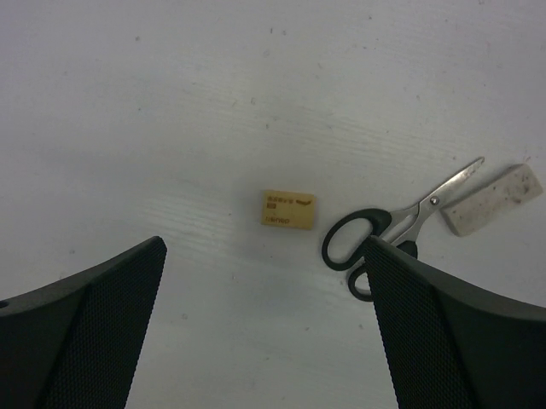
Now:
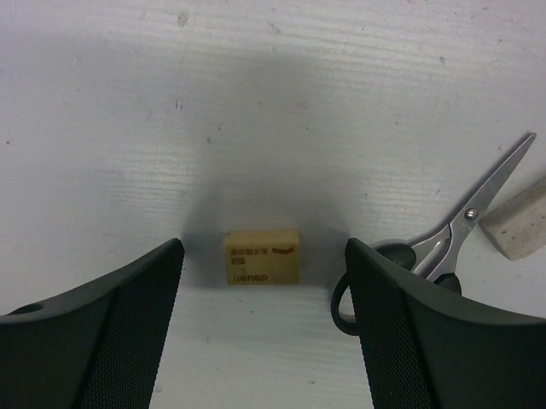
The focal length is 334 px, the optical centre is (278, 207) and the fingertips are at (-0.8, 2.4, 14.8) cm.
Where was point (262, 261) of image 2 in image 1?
[288, 208]
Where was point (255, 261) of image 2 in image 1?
[283, 207]
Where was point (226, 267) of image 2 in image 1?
[262, 210]
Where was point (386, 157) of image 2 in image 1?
[379, 151]
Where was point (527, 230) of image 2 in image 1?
[470, 213]
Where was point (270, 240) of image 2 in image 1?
[295, 195]
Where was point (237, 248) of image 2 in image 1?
[272, 196]
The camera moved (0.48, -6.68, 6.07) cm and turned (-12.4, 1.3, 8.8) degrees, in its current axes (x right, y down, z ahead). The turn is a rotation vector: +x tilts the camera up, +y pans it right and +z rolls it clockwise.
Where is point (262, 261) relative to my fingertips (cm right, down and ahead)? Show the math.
Match in image 1: (288, 208)
Lens distortion: small
With the camera's turn undone = (288, 208) rotated by (12.4, -1.3, -8.8) degrees = (275, 134)
Parallax in y = 134 - 261 = -127 px
Pixels from centre = 134 - 207 = -73 px
Depth = (focal length * move down - pixels from centre * move ahead) / parallax = (334 * (-6.68) - (-73) * 6.07) / (-127) = (-2231.12 - (-443.11)) / (-127) = -1788.01 / (-127) = 14.1 cm
Right of the camera = (x - centre x) * depth / focal length = (262 - 278) * 14.1 / 334 = -0.7 cm
Down from the camera = (y - centre y) * depth / focal length = (261 - 207) * 14.1 / 334 = 2.3 cm
Offset = (right, down, depth) - fingertips = (-0.7, 2.3, 14.1) - (-0.8, 2.4, 14.8) = (0.1, -0.1, -0.7) cm
Would closing now pinch that exact spot? yes
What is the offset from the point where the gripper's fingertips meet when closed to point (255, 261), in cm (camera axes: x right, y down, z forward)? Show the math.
Match in image 1: (283, 207)
Lens distortion: small
With the camera's turn undone = (283, 207) rotated by (12.4, -1.3, -8.8) degrees = (270, 134)
Parallax in y = 134 - 261 = -127 px
Pixels from centre = 134 - 207 = -73 px
Depth = (focal length * move down - pixels from centre * move ahead) / parallax = (334 * (-6.68) - (-73) * 6.07) / (-127) = (-2231.12 - (-443.11)) / (-127) = -1788.01 / (-127) = 14.1 cm
Right of the camera = (x - centre x) * depth / focal length = (255 - 278) * 14.1 / 334 = -1.0 cm
Down from the camera = (y - centre y) * depth / focal length = (261 - 207) * 14.1 / 334 = 2.3 cm
Offset = (right, down, depth) - fingertips = (-1.0, 2.3, 14.1) - (-0.8, 2.4, 14.8) = (-0.2, -0.1, -0.7) cm
Would closing now pinch that exact spot? yes
